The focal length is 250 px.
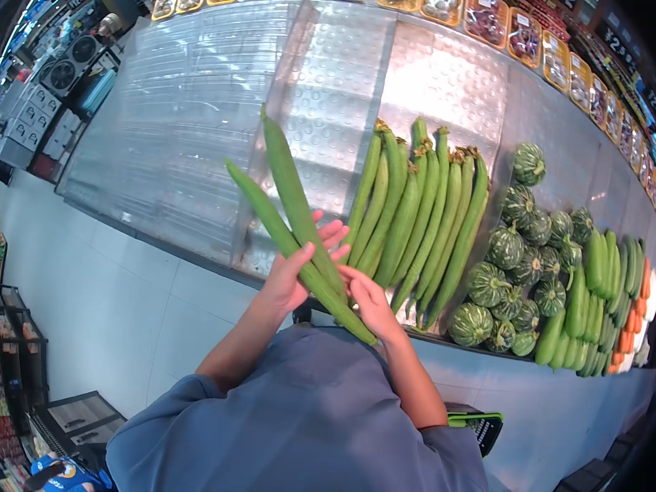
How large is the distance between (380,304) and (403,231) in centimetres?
19.9

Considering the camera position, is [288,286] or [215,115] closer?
[288,286]

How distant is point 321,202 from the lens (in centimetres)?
61.7

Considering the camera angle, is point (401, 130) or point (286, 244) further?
point (401, 130)

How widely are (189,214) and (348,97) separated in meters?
0.540

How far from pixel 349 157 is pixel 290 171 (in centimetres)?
29.2

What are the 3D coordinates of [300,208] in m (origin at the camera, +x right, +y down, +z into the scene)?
(-0.037, -0.050, 0.336)

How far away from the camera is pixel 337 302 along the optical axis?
1.272 feet

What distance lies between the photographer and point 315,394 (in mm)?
294

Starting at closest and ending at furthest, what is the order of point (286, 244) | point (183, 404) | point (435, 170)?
1. point (183, 404)
2. point (286, 244)
3. point (435, 170)

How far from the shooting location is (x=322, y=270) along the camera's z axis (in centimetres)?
37.8

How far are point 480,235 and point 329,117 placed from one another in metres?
0.474

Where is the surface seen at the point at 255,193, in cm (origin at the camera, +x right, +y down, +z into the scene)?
(-11.0, -8.0, 36.7)

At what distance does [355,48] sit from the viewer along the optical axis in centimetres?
48.2

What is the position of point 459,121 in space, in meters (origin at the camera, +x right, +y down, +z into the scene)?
(0.327, -0.298, 0.499)

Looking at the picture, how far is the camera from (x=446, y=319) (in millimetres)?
624

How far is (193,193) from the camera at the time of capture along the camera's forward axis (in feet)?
2.077

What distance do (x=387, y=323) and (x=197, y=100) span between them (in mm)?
722

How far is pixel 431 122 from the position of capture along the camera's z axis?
52.2 cm

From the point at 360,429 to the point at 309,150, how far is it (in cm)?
56.9

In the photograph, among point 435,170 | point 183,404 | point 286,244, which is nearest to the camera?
point 183,404

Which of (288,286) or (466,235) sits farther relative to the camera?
(466,235)

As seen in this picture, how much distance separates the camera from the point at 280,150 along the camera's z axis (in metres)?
0.318
